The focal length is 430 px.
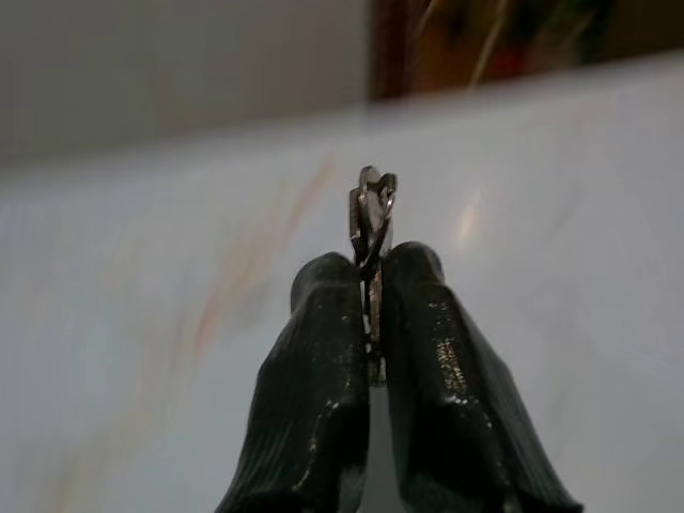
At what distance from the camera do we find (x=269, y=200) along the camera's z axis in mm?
187

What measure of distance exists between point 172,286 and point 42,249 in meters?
0.063

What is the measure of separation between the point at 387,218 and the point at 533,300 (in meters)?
0.068

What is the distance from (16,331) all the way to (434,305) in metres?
0.142

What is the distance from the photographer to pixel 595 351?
125 millimetres

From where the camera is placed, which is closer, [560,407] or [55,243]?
[560,407]

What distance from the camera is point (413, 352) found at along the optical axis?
0.215 feet

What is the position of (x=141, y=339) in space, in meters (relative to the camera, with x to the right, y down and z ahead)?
(-0.064, 0.028, 0.137)

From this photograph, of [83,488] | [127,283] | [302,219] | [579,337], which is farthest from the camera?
[302,219]

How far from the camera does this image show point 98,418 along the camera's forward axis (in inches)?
4.63

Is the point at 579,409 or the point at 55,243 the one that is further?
the point at 55,243

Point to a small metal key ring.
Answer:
(371, 213)

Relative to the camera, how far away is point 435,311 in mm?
71

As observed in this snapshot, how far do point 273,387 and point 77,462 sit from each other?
0.266ft

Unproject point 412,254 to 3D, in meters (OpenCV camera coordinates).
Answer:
(0.015, 0.001, 0.088)

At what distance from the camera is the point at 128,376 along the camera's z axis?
0.415 ft

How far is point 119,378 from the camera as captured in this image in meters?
0.126

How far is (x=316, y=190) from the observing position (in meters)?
0.190
